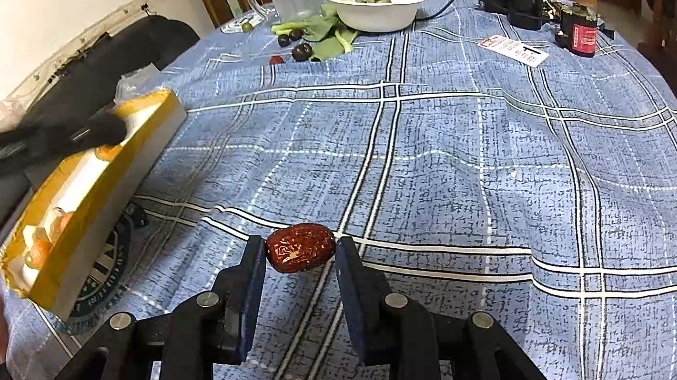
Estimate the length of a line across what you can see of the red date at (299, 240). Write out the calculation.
Real size ≈ 2.0 cm
Opposite edges: (296, 224), (305, 271)
Size in pixels = √((305 − 296)² + (271 − 224)²) = 48 px
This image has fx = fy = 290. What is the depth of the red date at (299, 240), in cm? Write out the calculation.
Depth = focal length × real size ÷ size in pixels = 290 × 2.0 ÷ 48 = 12.1 cm
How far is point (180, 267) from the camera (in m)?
0.184
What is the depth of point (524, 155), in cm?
15.6
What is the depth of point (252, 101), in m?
0.323
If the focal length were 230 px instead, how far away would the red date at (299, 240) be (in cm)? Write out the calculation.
Depth = focal length × real size ÷ size in pixels = 230 × 2.0 ÷ 48 = 9.6 cm
